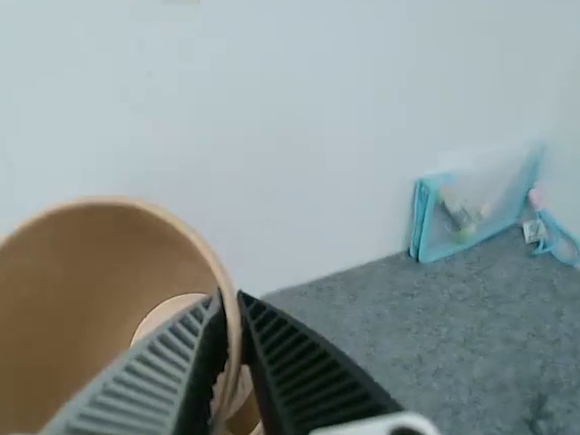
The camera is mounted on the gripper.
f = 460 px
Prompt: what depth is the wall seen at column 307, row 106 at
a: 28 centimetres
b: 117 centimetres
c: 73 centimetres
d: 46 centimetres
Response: d

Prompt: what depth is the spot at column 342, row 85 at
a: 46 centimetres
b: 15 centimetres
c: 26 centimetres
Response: a

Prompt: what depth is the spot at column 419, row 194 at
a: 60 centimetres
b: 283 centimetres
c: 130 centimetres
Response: a

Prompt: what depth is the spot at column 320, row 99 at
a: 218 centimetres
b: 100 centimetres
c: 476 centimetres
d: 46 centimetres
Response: d

